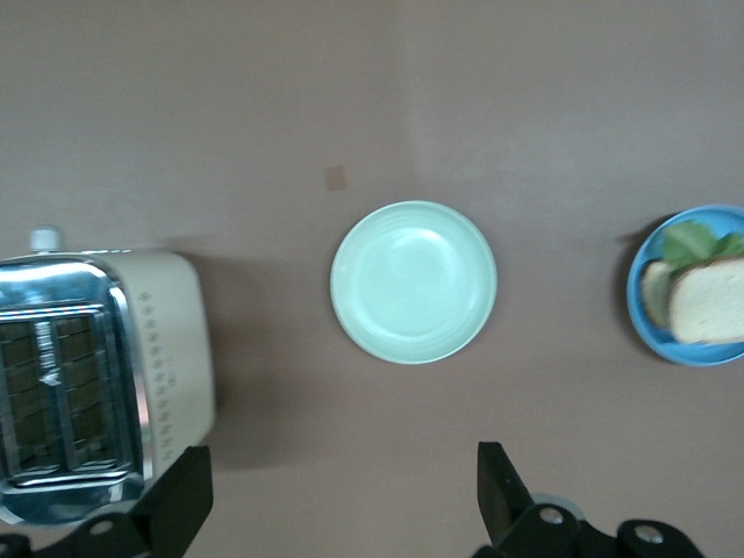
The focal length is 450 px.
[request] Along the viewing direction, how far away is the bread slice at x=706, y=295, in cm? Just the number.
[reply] 52.3
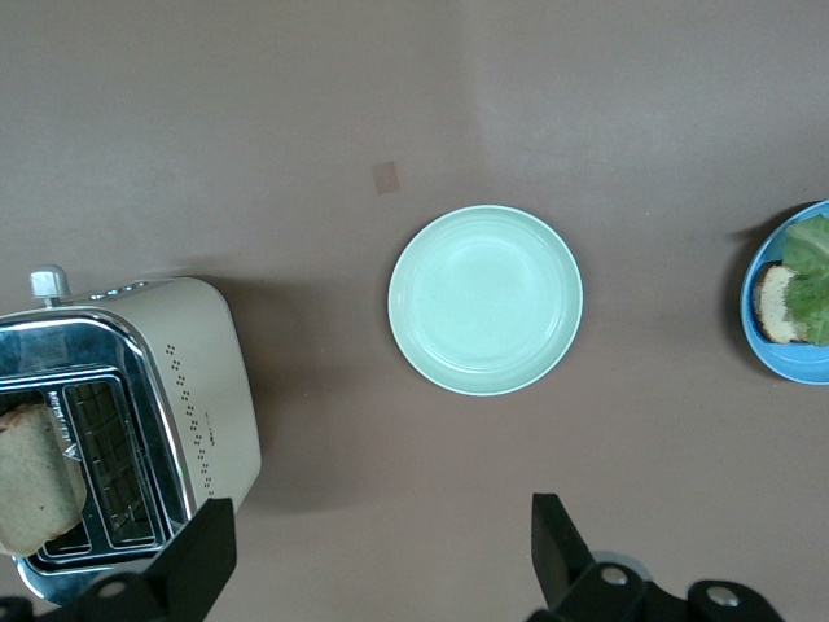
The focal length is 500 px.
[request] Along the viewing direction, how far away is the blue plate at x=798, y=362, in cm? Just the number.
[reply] 54.1
